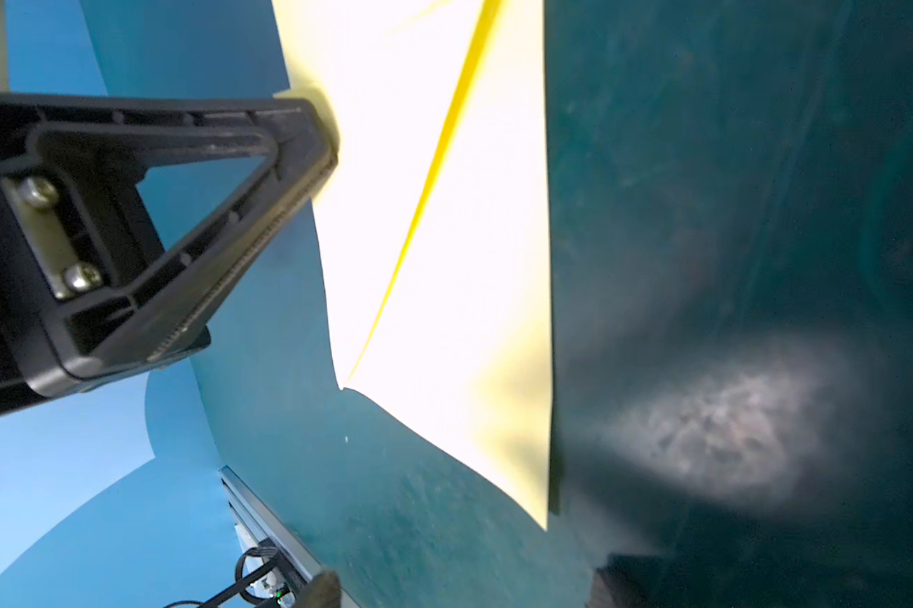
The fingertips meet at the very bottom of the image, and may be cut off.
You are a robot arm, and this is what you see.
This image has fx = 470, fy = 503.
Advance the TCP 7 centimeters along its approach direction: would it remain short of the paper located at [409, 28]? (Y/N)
N

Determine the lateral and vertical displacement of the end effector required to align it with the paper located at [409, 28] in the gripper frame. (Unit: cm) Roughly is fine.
Left: 1 centimeter and up: 10 centimeters

